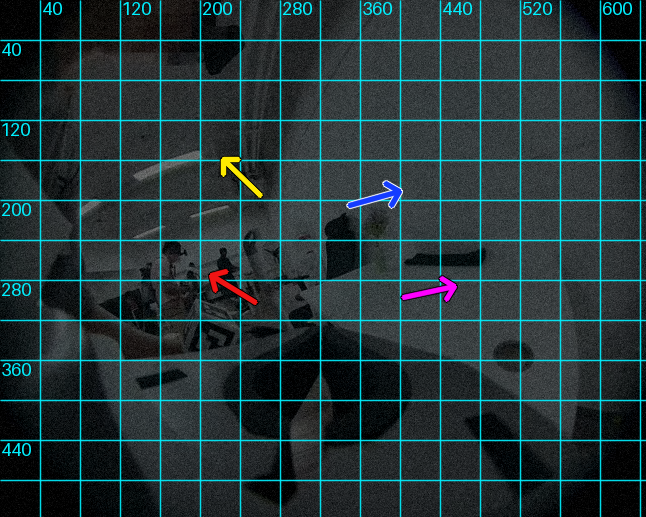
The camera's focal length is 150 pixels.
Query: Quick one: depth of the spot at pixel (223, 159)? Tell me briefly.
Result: 281.7 centimeters, roughly.
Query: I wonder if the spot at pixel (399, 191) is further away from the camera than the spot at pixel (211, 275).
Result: No
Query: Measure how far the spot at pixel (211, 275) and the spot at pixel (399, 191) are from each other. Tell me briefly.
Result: About 607.1 centimeters.
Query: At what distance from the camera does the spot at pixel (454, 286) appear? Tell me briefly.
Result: It's 37.0 centimeters away.
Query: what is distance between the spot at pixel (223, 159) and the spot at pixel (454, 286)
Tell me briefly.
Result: That's roughly 429.6 centimeters.
